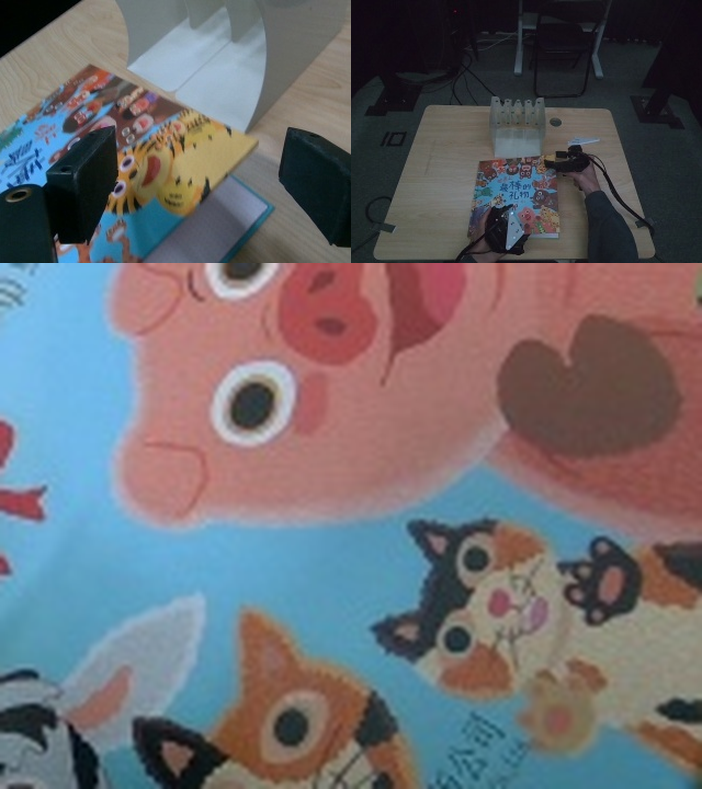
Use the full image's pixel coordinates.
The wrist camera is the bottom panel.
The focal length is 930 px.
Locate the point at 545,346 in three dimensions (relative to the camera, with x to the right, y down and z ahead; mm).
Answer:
(16, -15, 81)

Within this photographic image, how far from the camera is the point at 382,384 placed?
0.09m

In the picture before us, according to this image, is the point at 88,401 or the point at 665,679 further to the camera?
the point at 88,401

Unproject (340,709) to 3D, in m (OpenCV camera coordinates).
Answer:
(-0.001, 0.015, 0.081)

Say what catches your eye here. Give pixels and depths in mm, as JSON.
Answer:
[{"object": "cover", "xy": [310, 299], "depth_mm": 89}]

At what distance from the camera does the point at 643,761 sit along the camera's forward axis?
73 mm

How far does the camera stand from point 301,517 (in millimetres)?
85

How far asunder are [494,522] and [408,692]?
0.02m

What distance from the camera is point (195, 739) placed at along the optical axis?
0.275 feet

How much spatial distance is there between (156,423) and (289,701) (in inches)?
1.20

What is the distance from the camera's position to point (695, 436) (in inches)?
3.00

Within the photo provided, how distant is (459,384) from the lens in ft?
0.27

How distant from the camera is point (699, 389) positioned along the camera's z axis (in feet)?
0.25

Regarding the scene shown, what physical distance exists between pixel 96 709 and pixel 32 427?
0.03 metres

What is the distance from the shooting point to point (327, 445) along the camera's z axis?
85 millimetres

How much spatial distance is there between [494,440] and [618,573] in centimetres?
1.4
